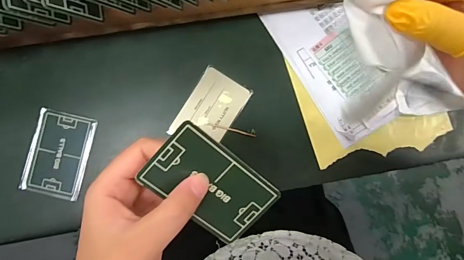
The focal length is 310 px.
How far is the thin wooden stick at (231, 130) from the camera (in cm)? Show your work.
Endpoints: (205, 124), (256, 135)
Real size ≈ 5.6 cm
Size in pixels = √((256 − 205)² + (135 − 124)²) = 52 px
Distance from the camera = focal length × real size / size in pixels = 310 × 5.6 / 52 = 33.4 cm
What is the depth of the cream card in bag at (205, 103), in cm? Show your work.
Endpoints: (168, 134), (252, 134)
Real size ≈ 9.2 cm
Size in pixels = 252 − 168 = 84 px
Distance from the camera = focal length × real size / size in pixels = 310 × 9.2 / 84 = 34.0 cm
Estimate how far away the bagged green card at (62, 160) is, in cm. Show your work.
Endpoints: (70, 113), (48, 195)
Real size ≈ 9.1 cm
Size in pixels = √((70 − 48)² + (195 − 113)²) = 85 px
Distance from the camera = focal length × real size / size in pixels = 310 × 9.1 / 85 = 33.2 cm
